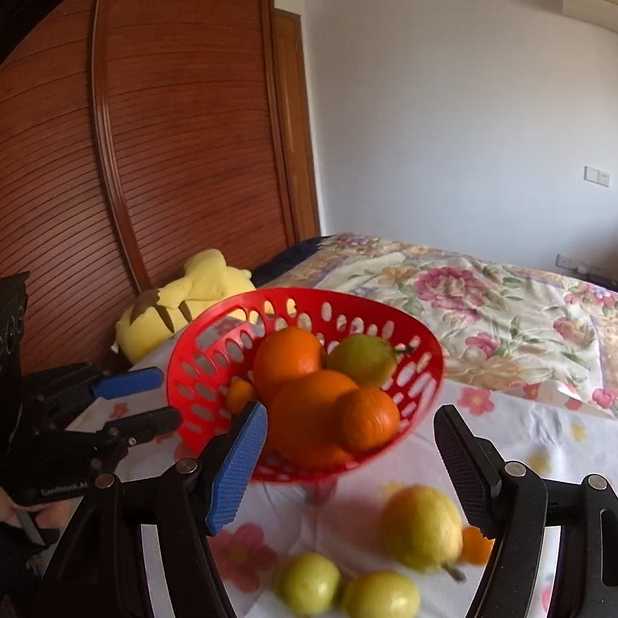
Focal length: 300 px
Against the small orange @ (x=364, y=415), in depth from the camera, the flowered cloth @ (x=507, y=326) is farther.
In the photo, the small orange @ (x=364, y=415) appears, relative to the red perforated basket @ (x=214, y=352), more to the right.
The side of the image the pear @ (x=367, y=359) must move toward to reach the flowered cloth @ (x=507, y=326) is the right.
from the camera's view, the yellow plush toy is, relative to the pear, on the left.
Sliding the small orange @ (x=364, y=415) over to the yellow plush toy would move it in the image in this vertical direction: up.
